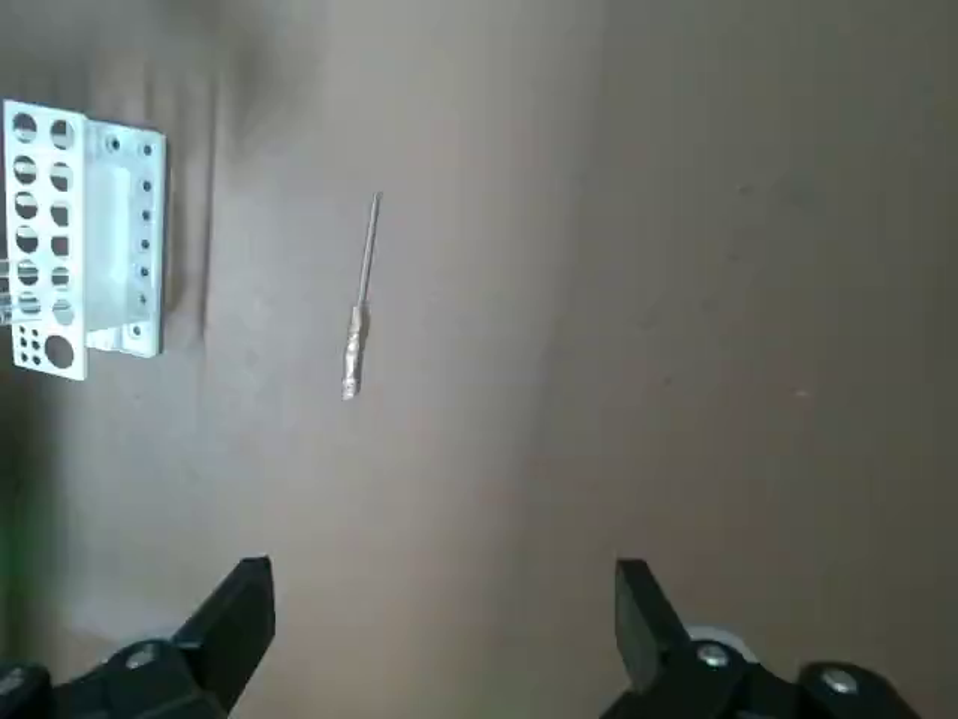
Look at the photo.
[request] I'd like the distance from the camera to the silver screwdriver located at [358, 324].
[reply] 54.9 centimetres
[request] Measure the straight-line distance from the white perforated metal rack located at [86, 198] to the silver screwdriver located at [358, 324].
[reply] 24.5 centimetres
